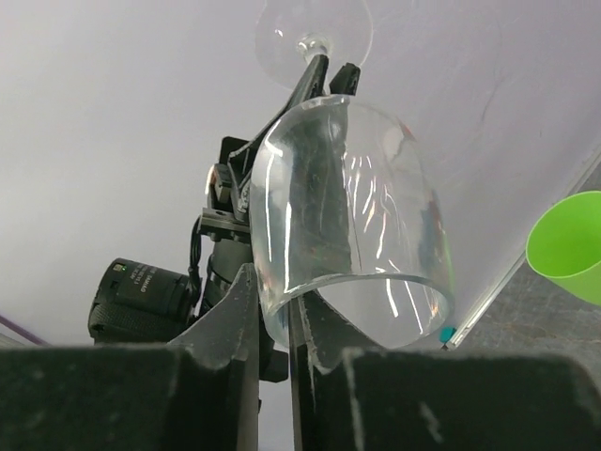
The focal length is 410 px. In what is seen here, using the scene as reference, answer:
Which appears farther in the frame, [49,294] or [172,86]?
[49,294]

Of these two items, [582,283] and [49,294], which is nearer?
[582,283]

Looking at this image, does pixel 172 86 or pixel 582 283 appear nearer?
pixel 582 283

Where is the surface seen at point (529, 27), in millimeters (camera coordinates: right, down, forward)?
(331, -286, 601)

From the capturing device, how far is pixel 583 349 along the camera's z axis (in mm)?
459

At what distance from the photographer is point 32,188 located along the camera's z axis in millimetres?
560

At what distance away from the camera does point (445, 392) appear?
3.2 cm

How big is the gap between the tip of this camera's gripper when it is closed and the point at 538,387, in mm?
120

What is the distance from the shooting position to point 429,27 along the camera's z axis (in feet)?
1.906

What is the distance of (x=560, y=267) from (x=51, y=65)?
63.8cm

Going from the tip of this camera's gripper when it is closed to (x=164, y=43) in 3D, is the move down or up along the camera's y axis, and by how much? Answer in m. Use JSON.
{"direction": "up", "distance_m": 0.262}

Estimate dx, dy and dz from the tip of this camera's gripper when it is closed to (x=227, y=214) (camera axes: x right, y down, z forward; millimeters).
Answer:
(-30, -23, 67)

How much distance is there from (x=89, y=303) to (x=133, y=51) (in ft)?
1.252

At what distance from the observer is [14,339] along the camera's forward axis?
2.015 feet

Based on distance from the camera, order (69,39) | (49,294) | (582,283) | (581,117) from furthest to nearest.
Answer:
(581,117) → (49,294) → (69,39) → (582,283)

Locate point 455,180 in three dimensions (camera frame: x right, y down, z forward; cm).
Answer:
(24.3, -7.0, 64.7)

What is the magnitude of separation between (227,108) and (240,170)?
1.122 feet

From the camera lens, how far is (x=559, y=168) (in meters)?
0.666

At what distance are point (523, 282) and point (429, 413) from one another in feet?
2.060

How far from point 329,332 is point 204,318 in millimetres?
29

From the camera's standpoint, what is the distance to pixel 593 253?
38.4 centimetres

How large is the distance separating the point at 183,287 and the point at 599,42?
0.703 meters

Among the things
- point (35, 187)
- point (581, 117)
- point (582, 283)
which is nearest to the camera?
point (582, 283)

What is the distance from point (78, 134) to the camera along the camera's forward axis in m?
0.550

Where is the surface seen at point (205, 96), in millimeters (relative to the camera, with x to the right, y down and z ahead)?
(-133, -180, 561)

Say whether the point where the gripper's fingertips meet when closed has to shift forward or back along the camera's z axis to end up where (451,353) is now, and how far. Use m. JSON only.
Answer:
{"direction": "back", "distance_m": 0.115}

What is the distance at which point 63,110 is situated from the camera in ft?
1.767
